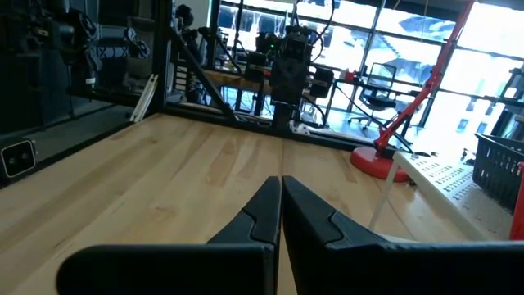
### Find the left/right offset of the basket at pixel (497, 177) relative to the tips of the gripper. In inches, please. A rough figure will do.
Right by 9 inches

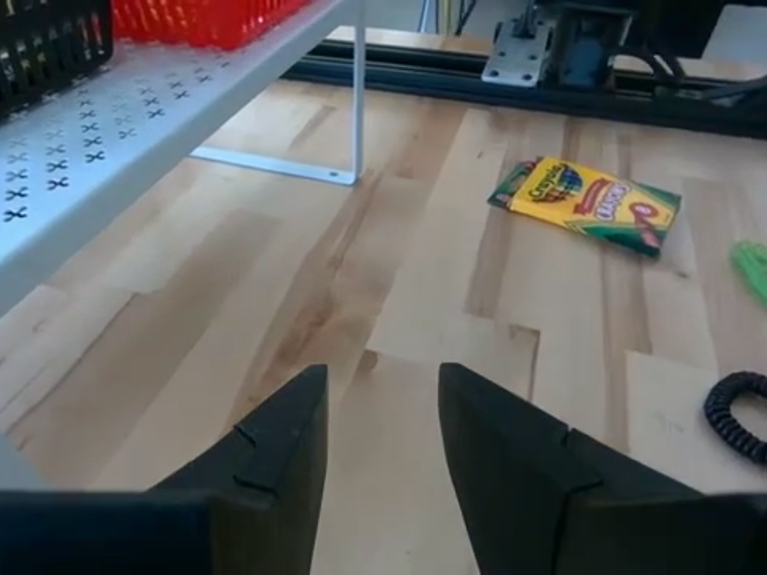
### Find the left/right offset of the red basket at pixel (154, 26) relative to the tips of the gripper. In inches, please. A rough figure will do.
Left by 4 inches

